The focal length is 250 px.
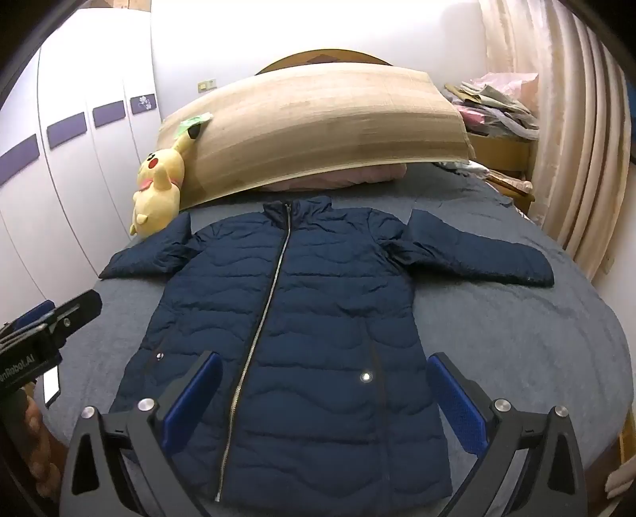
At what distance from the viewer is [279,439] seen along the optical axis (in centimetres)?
24.5

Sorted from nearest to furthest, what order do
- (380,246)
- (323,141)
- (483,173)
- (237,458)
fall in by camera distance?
1. (237,458)
2. (380,246)
3. (323,141)
4. (483,173)

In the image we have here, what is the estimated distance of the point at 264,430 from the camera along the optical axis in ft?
0.834

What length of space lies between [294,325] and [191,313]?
20.3 centimetres

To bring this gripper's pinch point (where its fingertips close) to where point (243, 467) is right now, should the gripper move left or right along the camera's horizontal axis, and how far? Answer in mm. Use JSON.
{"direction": "left", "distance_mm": 87}

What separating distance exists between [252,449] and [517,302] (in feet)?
1.814

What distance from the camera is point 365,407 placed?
271mm

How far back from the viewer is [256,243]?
0.554 m

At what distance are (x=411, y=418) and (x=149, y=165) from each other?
2.836ft

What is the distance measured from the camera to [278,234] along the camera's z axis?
57.7 centimetres

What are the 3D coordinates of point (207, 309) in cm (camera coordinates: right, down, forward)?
(-19.9, 5.6, 41.6)

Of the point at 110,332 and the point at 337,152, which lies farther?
the point at 337,152

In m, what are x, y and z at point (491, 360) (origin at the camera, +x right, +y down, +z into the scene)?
(0.288, 0.135, 0.315)

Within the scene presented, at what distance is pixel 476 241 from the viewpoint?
48.3 cm

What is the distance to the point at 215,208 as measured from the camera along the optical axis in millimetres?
843

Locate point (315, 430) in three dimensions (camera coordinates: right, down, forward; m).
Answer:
(-0.001, 0.180, 0.254)

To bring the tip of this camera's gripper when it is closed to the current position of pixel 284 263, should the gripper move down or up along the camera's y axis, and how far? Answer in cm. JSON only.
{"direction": "up", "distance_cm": 6.8}

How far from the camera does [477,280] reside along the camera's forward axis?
452 mm

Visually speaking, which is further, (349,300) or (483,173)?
(483,173)

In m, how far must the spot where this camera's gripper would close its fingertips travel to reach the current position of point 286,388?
0.206

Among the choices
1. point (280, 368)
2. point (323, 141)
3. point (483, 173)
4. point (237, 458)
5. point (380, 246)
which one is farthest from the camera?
point (483, 173)

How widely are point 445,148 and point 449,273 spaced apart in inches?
19.93

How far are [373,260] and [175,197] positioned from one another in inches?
24.08

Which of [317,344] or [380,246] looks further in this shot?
[380,246]

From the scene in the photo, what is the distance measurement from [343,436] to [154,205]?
72.6cm

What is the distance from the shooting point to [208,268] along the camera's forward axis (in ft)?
1.625

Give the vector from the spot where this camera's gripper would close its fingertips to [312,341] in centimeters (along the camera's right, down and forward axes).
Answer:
(-0.7, 5.3, 21.5)
